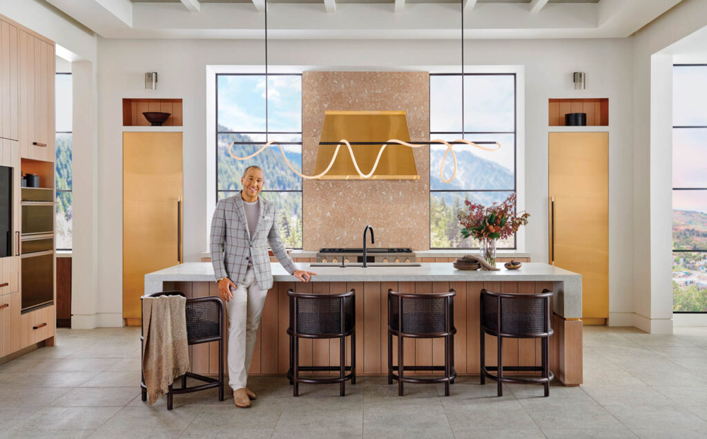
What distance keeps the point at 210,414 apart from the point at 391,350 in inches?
52.5

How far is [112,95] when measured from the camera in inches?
229

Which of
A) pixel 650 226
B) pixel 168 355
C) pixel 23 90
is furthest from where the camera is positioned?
pixel 650 226

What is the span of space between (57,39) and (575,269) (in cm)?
624

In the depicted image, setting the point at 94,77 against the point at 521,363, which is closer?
the point at 521,363

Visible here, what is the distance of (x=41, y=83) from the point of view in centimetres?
481

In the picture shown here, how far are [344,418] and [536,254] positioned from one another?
363 centimetres

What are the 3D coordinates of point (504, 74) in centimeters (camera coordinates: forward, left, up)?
(626, -192, 184)

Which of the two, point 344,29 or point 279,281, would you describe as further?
point 344,29

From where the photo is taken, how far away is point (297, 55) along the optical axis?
585cm

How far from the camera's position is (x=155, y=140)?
19.1 ft

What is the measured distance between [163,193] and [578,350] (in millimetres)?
4668

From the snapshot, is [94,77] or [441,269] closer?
[441,269]

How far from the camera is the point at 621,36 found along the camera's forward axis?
5715 millimetres

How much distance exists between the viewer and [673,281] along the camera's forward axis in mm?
5914

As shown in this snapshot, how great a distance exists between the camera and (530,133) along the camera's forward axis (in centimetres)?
587

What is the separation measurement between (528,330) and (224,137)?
14.7 ft

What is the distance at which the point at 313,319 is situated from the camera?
3428mm

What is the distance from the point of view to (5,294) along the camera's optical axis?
4.31 metres

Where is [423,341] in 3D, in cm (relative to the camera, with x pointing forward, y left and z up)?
(391, -56, -97)

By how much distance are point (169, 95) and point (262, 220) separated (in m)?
3.20

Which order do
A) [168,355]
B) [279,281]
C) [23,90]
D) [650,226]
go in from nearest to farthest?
[168,355] → [279,281] → [23,90] → [650,226]

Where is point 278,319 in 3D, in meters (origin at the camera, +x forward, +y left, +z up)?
(3.91, 0.59, -0.79)
